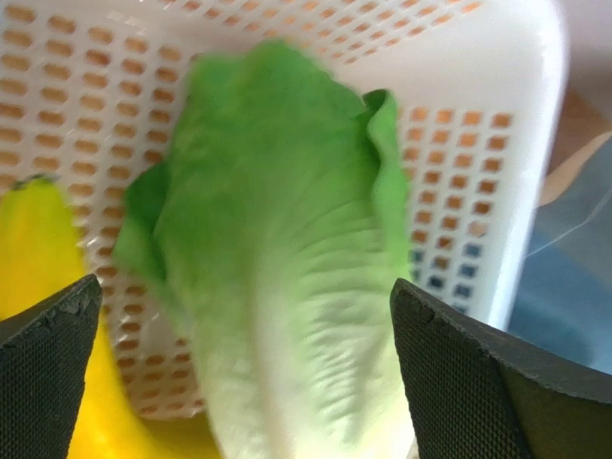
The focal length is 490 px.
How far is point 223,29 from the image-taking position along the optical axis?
0.733ft

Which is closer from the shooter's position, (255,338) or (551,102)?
(255,338)

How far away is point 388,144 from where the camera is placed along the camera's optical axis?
6.89 inches

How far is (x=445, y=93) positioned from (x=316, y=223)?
0.124m

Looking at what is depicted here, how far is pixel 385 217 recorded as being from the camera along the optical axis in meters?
0.173

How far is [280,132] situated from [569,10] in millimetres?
235

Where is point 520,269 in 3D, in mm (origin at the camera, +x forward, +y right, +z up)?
(252, 104, -20)

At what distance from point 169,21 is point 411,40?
113 mm

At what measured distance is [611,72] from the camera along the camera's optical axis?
0.359 m

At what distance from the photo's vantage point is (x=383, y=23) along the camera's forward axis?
0.223 metres

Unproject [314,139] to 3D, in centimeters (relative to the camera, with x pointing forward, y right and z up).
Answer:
(17.0, 0.2, 3.1)

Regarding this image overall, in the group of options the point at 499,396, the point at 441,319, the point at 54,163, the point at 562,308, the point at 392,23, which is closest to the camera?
the point at 499,396

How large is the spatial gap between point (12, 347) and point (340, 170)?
4.57 inches

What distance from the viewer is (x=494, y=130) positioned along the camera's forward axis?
239 mm

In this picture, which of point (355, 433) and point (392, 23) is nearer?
point (355, 433)

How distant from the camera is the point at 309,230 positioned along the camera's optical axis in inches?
6.60

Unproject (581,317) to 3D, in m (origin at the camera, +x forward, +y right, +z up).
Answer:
(0.244, 0.128, -0.041)

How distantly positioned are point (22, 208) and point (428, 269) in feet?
0.630

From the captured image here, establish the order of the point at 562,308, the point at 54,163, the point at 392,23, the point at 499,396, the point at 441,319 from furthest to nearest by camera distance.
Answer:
the point at 562,308 → the point at 392,23 → the point at 54,163 → the point at 441,319 → the point at 499,396

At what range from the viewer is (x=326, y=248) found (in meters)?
0.169

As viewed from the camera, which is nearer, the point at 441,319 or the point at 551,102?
the point at 441,319

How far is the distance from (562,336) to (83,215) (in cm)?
22.7

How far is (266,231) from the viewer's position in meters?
0.165
